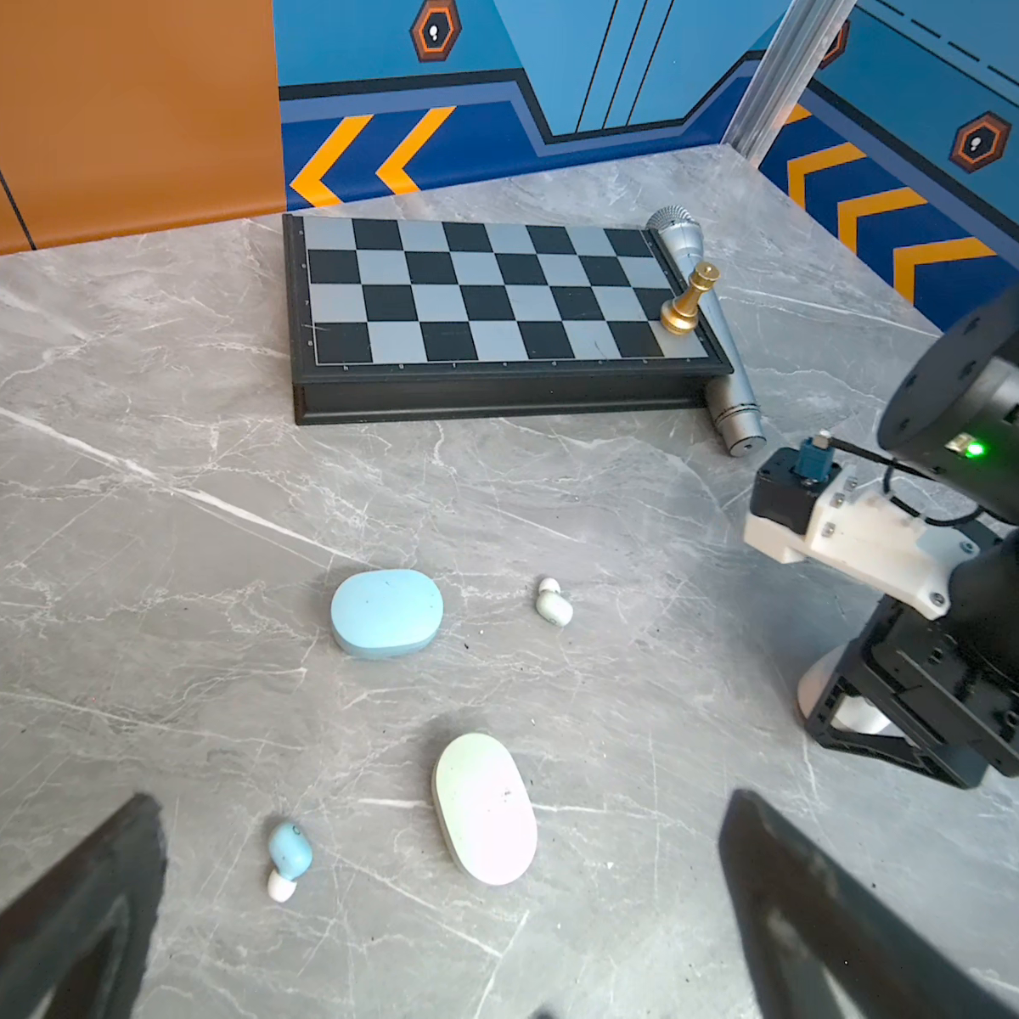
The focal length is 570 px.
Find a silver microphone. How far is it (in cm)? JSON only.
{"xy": [733, 408], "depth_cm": 41.7}
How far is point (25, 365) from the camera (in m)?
0.37
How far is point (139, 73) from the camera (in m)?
0.40
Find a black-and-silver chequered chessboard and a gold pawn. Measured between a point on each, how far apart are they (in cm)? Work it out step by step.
Black-and-silver chequered chessboard: at (444, 320), depth ≈ 39.9 cm
Gold pawn: at (682, 306), depth ≈ 42.1 cm
Difference in the image plane ≈ 17.6 cm
Depth difference = 42.1 - 39.9 = 2.2 cm
Distance = sqrt(difference in the image plane^2 + depth difference^2) = sqrt(17.6^2 + 2.2^2) = 17.7 cm
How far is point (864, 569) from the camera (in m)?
0.27
